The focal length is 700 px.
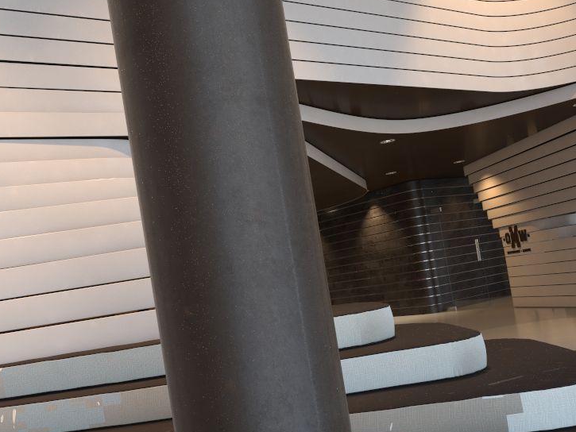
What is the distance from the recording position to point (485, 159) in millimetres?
12609

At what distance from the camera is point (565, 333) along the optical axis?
823 cm

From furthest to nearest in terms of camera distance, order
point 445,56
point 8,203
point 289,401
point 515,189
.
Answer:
point 515,189 > point 445,56 > point 8,203 > point 289,401

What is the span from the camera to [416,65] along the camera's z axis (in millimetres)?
7511

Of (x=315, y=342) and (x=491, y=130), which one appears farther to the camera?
(x=491, y=130)

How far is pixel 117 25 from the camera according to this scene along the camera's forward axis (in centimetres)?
146

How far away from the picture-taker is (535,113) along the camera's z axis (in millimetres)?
9215

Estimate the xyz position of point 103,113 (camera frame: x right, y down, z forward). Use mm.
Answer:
(-1326, -737, 5047)

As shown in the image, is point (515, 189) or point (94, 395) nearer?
point (94, 395)

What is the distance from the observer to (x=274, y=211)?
137 cm

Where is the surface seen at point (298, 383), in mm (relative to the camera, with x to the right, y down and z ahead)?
(20, 323, 1330)

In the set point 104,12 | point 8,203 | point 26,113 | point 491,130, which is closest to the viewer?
point 8,203

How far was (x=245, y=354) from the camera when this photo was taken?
4.31 ft

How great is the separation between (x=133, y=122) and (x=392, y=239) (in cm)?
1351

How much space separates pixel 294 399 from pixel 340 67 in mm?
5752

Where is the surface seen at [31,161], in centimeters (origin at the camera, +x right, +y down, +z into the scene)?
(-168, -36, 456)

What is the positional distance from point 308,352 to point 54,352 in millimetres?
2710

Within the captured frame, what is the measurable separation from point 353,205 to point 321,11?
354 inches

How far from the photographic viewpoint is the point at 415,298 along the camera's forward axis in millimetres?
14317

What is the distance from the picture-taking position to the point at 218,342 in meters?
1.32

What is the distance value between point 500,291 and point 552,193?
2.79 meters

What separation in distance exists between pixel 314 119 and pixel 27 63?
3.34 meters

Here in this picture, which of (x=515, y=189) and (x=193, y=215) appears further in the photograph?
(x=515, y=189)
